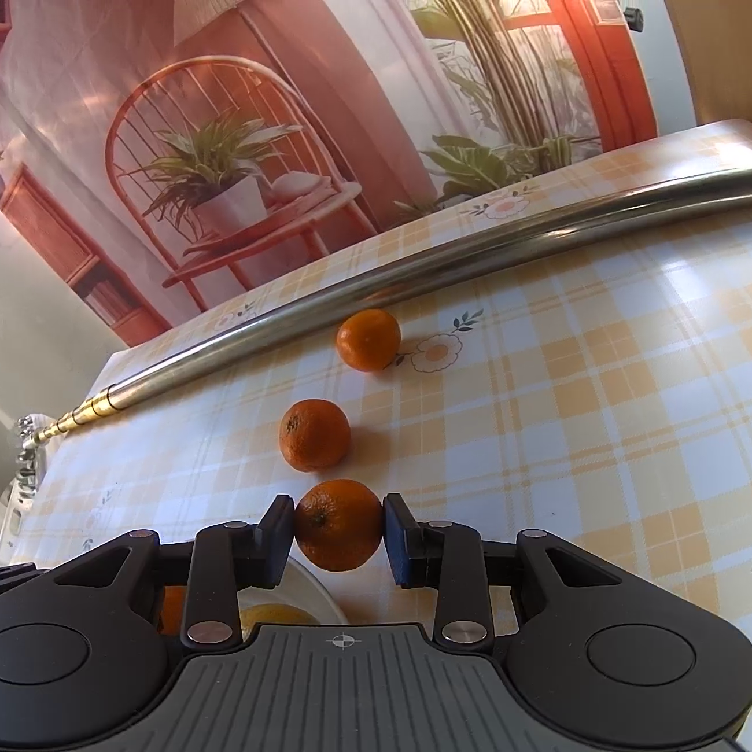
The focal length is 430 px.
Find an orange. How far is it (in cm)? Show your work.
Position in the image: (340, 515)
Edges: (338, 479), (338, 571)
Span in pixels = 571 - 479 = 92 px
True span ≈ 3.0 cm
Distance = focal length · true span / span in pixels = 430 · 3.0 / 92 = 14.0 cm
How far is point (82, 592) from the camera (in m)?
0.059
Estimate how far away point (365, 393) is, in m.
0.256
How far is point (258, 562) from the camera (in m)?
0.094
